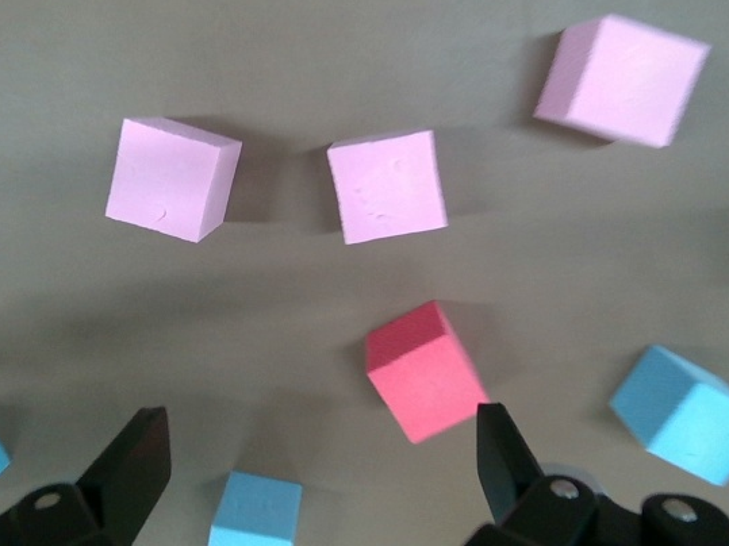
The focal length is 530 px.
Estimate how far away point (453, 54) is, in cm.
35.4
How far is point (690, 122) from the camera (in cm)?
36.1
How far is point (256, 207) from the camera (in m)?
0.380
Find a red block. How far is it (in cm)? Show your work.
Pixel: (429, 370)
Opposite edges: (393, 319), (450, 427)
Apparent span = sqrt((450 - 393)^2 + (427 - 319)^2) = 122 px
Real span: about 8.4 cm
Distance from the camera = focal length * real span / apparent span = 530 * 8.4 / 122 = 36.5 cm
